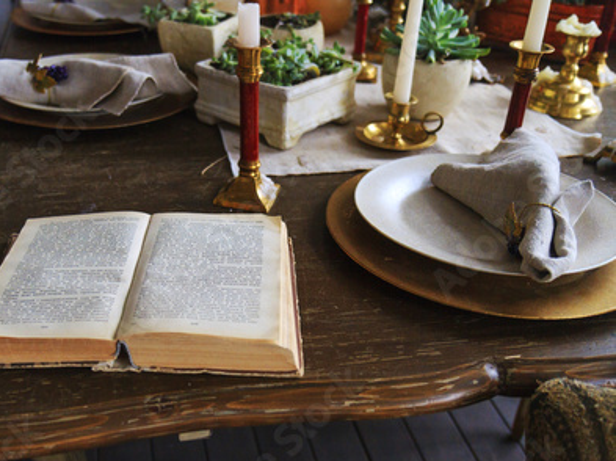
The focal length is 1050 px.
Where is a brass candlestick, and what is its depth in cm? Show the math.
Pixel: (250, 141)
Edges: (248, 209), (251, 47)
Apparent size = √((251 - 248)² + (209 - 47)²) = 162 px
Actual size ≈ 18.3 cm
Distance from the camera = focal length · actual size / apparent size = 1050 · 18.3 / 162 = 118.6 cm
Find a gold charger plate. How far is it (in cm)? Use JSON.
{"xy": [86, 118], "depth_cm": 139.5}
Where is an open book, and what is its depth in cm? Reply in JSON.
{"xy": [143, 297], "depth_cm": 99.7}
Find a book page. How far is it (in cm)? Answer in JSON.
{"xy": [63, 278], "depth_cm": 103.4}
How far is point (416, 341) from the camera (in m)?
1.007
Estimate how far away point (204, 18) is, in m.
1.509
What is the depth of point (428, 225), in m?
1.118
